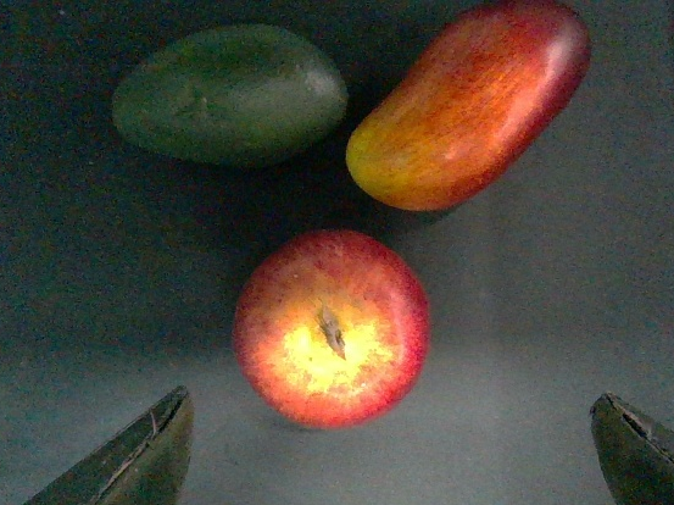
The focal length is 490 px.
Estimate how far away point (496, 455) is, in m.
0.234
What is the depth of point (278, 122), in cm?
20.0
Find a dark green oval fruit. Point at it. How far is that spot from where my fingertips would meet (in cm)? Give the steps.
Where the fingertips would meet: pixel (390, 407), depth ~ 10.0 cm
Dark green oval fruit: pixel (229, 95), depth ~ 19.0 cm
Ahead = object depth - fingertip depth = 19.0 - 10.0 = 9.0 cm
Right of the fingertips ~ -5.6 cm
Down from the fingertips ~ -10.3 cm
Distance = sqrt(ahead**2 + right**2 + down**2) = sqrt(9.0**2 + (-5.6)**2 + (-10.3)**2) = 14.8 cm
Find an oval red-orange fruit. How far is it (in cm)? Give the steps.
Location: (468, 103)
Opposite edges: (419, 57), (524, 150)
Size in the image = sqrt((524 - 419)**2 + (150 - 57)**2) = 140 px
True size ~ 6.1 cm
Distance from the camera = focal length * true size / size in the image = 490 * 6.1 / 140 = 21.4 cm
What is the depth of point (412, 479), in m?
0.229
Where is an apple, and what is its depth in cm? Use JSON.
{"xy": [332, 329], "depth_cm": 16.4}
